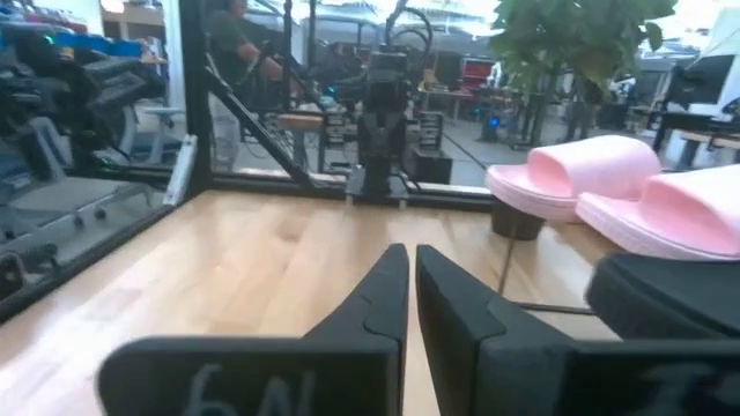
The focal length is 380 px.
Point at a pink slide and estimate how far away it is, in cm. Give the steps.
Location: (605, 165)
Edge pixels: (495, 195), (659, 165)
Size in the image = √((659 - 495)² + (195 - 165)²) = 167 px
Real size ≈ 12.9 cm
Depth = focal length × real size / size in the image = 380 × 12.9 / 167 = 29.4 cm
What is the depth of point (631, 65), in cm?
50.6
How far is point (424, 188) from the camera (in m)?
0.800
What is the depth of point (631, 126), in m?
3.586
